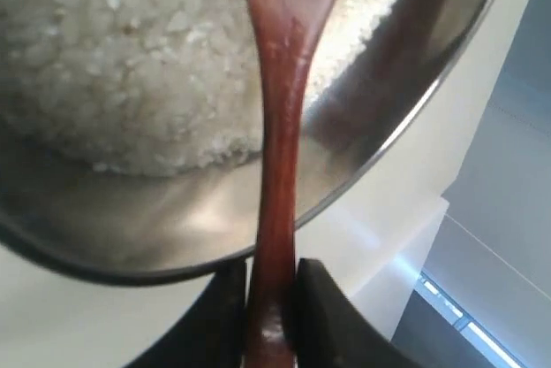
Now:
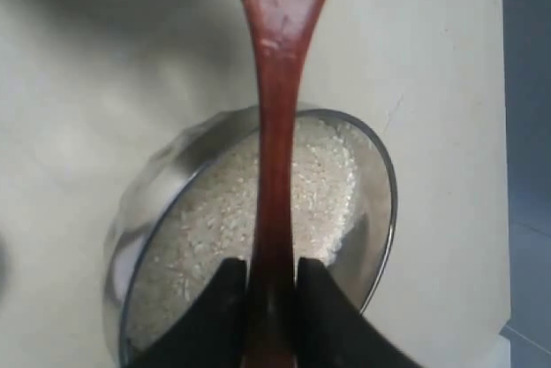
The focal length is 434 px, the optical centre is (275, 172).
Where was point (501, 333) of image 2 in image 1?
[442, 195]
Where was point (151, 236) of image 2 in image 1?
out of view
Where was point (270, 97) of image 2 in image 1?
moved
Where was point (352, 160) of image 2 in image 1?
out of view
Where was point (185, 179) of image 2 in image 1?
out of view
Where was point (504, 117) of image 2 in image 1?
out of view
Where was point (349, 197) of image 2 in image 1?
out of view
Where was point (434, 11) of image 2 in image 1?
out of view
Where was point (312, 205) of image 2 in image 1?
out of view
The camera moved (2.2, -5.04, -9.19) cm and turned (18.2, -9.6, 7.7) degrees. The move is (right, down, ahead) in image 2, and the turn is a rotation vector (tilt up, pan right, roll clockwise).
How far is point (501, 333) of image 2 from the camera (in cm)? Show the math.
Same point in image 1: (442, 195)
Lens distortion: small
With the camera's turn undone = (442, 195) rotated by (-18.2, 9.6, -7.7) degrees = (559, 317)
Disparity in x = 559 − 501 = 58 px
Pixels from centre = 559 − 275 = 284 px
Depth = (focal length × move right − pixels from centre × move ahead) ÷ disparity = (434 × 2.2 − 284 × (-9.19)) ÷ 58 = (954.8 − (-2609.96)) ÷ 58 = 3564.76 ÷ 58 = 61.5 cm
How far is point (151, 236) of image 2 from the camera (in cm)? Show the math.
Same point in image 1: out of view, so can't triangulate
Depth by eye ≈ 13.1 cm
